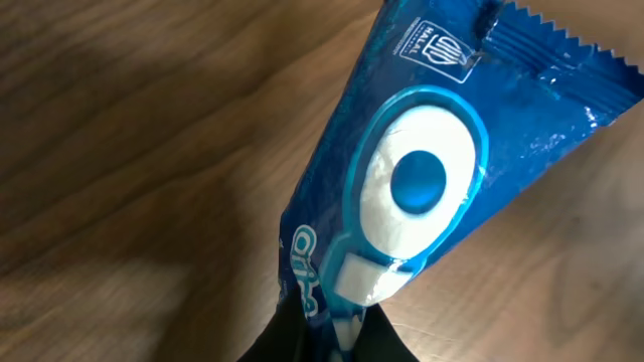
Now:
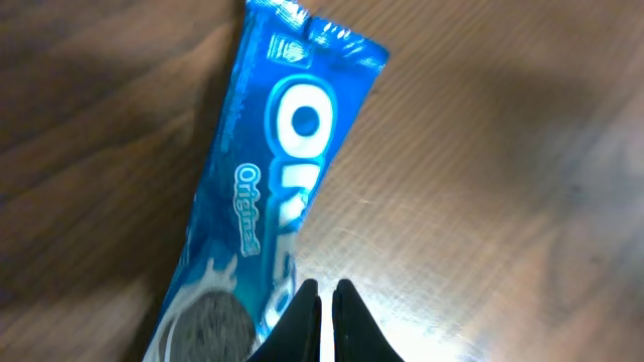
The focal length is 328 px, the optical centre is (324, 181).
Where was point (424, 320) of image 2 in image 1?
[440, 336]
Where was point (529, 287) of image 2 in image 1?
[535, 308]
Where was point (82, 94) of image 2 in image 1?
[159, 132]
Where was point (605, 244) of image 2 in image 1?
[604, 271]
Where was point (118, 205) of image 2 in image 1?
[185, 227]
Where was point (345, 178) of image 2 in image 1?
hidden
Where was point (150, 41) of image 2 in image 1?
[216, 88]
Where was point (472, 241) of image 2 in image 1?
[484, 265]
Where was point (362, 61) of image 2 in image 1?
moved
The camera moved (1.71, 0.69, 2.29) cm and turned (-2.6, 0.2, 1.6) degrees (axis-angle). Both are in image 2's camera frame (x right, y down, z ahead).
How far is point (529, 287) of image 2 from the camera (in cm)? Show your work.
Same point in image 1: (535, 308)
Lens distortion: small
With the camera's turn undone = (535, 308) rotated by (2.6, -0.2, -1.6) degrees = (533, 285)
Parallax in x = 533 - 529 = 4 px, too small to triangulate
Depth ≈ 18.5 cm
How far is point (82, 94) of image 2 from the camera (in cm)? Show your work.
Same point in image 1: (159, 132)
Lens distortion: small
With the camera's turn undone = (159, 132) rotated by (2.6, -0.2, -1.6) degrees = (155, 121)
Parallax in x = 155 - 82 = 73 px
Pixels from centre = 155 - 324 = -169 px
Depth = (focal length · move right - pixels from centre · move ahead) / parallax = (328 · 1.71 - (-169) · 2.29) / 73 = (560.88 - (-387.01)) / 73 = 947.89 / 73 = 13.0 cm
